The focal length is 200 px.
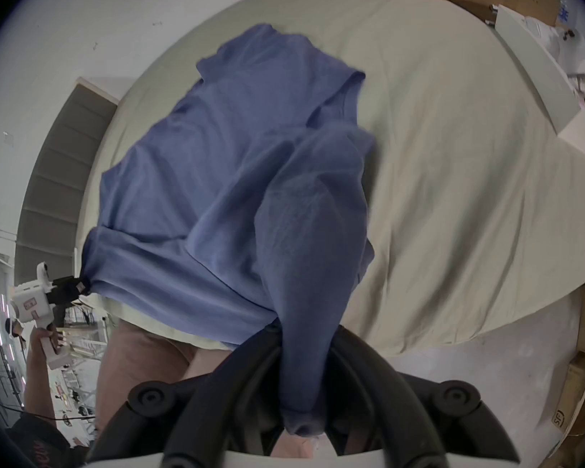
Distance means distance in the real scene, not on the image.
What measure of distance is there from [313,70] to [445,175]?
18.9 cm

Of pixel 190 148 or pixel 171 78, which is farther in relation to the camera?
pixel 171 78

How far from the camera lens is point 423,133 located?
5.71 inches

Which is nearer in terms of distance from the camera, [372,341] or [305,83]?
[372,341]

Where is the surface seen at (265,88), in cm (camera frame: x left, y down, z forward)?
(3.6, -17.9, 21.0)

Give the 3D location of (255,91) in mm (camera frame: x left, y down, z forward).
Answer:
(49, -178, 214)

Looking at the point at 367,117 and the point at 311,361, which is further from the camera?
the point at 367,117

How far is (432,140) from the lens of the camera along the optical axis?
141 millimetres

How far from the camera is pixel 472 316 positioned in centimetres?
11.0

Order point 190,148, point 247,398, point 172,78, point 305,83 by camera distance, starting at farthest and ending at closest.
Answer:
point 172,78 > point 190,148 > point 305,83 > point 247,398

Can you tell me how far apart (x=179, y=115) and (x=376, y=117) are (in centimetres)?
29.2

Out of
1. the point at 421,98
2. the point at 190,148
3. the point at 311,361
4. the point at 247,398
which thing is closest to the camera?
the point at 247,398

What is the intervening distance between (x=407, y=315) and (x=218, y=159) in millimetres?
244

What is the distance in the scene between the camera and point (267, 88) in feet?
0.685

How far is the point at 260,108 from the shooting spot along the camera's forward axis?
20.9 cm

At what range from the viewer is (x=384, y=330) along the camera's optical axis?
134mm

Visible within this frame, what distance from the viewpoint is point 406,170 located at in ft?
0.482

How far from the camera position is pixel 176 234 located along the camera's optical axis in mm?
222

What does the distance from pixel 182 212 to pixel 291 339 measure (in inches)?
8.18

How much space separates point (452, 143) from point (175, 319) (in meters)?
0.332

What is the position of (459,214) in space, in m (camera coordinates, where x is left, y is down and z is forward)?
(-0.132, -0.016, 0.125)

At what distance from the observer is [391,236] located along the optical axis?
0.474 ft

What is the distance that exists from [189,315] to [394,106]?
0.299 meters
